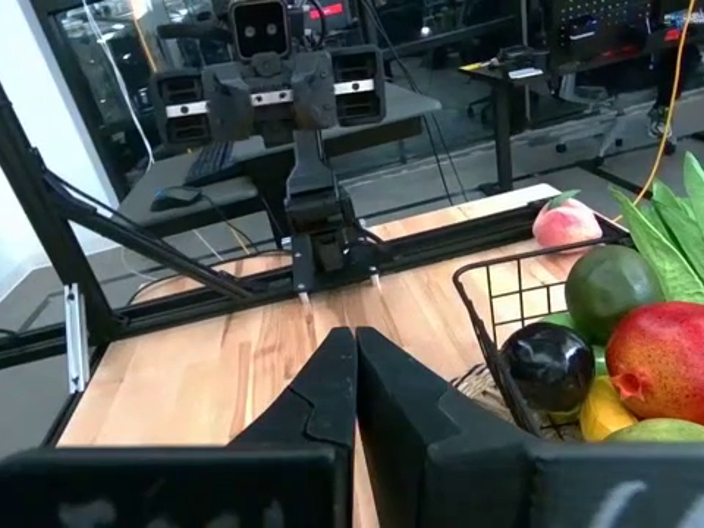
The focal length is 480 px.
**how far ahead of the gripper tips is the dark plum along its axis**
About 18.0 cm

**Should you shift left or right to be lined up with the dark plum?**
Right

